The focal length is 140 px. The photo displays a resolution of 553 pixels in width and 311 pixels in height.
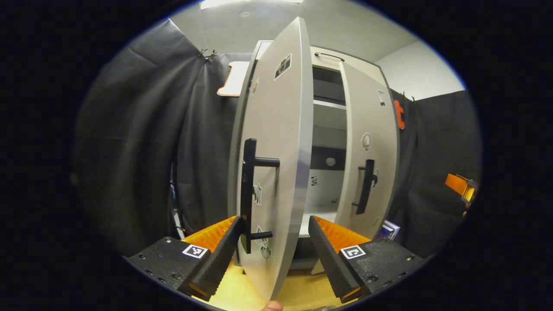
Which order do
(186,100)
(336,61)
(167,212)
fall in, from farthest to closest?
1. (186,100)
2. (167,212)
3. (336,61)

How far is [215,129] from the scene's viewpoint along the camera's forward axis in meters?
0.66

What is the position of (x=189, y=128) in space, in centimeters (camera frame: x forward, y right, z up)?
(58.2, -43.3, 16.8)

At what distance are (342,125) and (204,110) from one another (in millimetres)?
708

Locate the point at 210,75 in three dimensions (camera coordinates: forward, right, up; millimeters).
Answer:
(649, -412, 586)

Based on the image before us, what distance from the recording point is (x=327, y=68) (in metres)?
0.36

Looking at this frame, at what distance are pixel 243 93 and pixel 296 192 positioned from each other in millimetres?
336

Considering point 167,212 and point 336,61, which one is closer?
point 336,61

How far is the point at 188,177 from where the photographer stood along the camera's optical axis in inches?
22.73

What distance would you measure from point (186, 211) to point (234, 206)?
47.0 cm

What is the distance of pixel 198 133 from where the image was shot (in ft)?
2.05

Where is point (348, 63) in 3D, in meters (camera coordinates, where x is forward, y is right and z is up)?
(0.366, 0.288, 0.426)

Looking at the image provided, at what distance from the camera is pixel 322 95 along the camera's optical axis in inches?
23.61

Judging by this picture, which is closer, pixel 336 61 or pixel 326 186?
pixel 336 61

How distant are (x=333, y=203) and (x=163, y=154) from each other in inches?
33.30

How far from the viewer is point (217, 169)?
2.144ft

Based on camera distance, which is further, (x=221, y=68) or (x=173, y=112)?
(x=221, y=68)

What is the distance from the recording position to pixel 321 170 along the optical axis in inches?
24.78

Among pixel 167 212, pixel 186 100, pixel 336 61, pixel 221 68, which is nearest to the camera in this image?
pixel 336 61

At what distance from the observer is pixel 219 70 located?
0.65m

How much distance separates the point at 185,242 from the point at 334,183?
674 mm

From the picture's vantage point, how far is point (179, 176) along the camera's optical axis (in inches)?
21.61

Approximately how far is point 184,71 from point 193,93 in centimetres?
16.9
